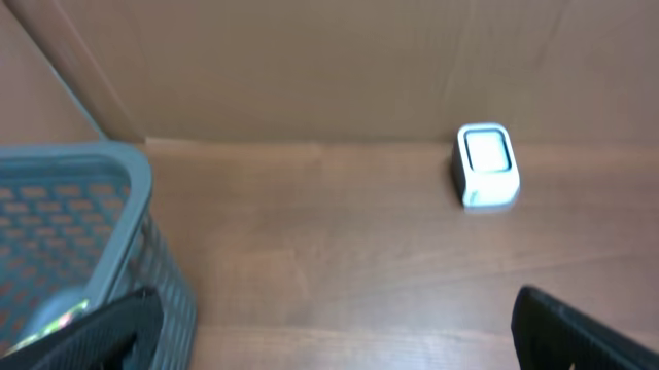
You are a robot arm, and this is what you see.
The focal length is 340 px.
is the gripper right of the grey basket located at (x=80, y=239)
yes
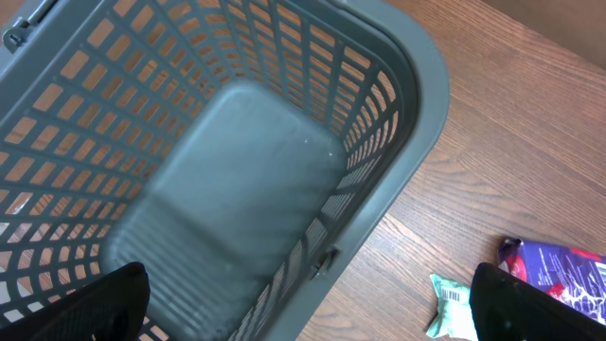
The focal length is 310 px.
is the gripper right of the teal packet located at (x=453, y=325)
no
